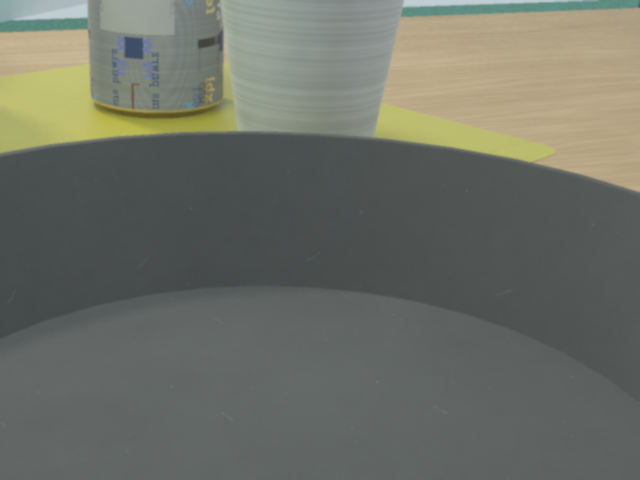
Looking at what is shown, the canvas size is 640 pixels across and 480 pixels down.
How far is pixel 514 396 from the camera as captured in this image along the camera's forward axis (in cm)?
26.5

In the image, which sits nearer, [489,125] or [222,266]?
[222,266]

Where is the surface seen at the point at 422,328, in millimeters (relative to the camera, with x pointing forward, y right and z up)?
(298, 29, -25)

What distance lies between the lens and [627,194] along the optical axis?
0.29 m

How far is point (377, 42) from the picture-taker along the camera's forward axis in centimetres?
40.6

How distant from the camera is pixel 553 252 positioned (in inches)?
11.77

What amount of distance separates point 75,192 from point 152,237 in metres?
0.03

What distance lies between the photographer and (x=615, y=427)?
0.830 ft

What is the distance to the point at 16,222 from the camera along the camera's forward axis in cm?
29.3

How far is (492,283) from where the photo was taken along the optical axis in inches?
12.06

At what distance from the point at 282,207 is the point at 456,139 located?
0.632ft

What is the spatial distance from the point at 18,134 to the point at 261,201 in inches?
7.55

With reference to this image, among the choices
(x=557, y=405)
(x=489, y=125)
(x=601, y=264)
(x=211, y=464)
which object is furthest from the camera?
(x=489, y=125)

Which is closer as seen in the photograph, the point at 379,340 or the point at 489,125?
the point at 379,340

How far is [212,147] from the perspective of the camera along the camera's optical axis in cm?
32.4

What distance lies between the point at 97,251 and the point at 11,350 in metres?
0.04

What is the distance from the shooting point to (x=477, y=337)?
29.4 centimetres

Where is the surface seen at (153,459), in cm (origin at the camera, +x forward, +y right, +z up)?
(23.1, -3.7, -4.8)

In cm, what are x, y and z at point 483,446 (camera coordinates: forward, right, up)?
(24.2, 3.8, -4.7)

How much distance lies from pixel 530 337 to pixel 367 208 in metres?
0.06

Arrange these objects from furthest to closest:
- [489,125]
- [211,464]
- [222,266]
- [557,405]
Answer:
[489,125] > [222,266] > [557,405] > [211,464]

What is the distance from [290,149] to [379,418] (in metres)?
0.11
